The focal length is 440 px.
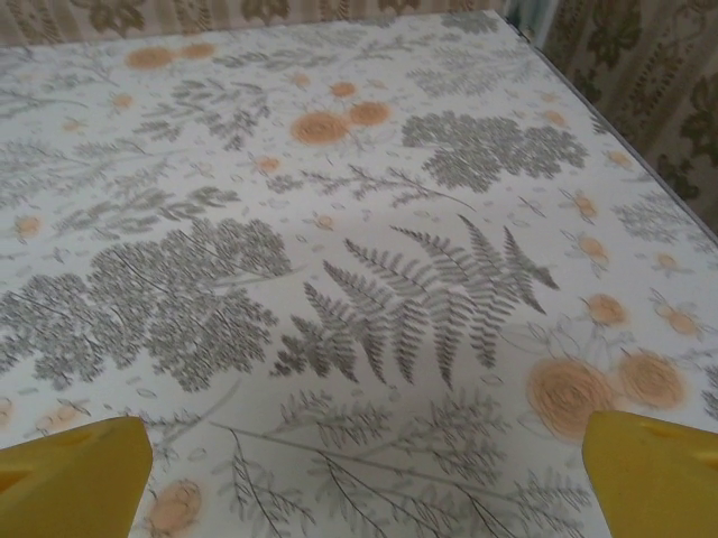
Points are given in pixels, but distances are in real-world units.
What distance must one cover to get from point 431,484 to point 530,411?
0.184ft

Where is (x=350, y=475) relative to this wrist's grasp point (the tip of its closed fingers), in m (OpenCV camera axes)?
(-0.006, 0.049, 0.084)

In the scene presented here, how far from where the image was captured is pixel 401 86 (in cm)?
35.8

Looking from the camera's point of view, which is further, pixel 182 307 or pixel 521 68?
pixel 521 68

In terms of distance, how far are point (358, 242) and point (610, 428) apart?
18.2cm

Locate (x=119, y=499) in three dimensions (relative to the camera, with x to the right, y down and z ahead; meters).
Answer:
(-0.047, 0.044, 0.083)

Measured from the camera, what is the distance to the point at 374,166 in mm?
296

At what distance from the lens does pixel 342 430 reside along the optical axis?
0.189 meters

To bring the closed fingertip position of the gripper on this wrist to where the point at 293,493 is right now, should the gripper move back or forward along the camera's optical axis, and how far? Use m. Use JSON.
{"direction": "forward", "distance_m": 0.080}

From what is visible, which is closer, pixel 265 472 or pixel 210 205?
pixel 265 472

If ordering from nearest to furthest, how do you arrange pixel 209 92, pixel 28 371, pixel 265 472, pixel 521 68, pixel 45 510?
pixel 45 510
pixel 265 472
pixel 28 371
pixel 209 92
pixel 521 68

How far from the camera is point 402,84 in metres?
0.361

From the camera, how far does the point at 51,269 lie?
9.33 inches

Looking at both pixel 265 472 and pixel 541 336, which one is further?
pixel 541 336

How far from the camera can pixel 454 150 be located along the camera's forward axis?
1.013ft

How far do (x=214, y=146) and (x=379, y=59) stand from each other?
17.4 centimetres

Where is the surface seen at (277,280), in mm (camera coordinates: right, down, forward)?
(-46, 7, 236)

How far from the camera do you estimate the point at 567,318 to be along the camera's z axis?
0.226 metres

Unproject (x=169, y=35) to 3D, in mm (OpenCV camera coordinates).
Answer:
(-181, -220, 408)

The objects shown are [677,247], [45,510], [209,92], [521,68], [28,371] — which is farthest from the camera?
[521,68]

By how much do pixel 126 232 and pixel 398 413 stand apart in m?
0.186

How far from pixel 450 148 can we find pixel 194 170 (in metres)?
0.176

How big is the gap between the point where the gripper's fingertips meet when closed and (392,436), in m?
0.102

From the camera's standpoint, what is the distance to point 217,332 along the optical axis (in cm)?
21.6

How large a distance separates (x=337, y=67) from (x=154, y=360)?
11.20 inches

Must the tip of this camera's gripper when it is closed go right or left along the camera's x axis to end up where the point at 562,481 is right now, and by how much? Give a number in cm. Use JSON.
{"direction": "right", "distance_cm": 8.1}

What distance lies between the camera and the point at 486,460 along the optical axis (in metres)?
0.182
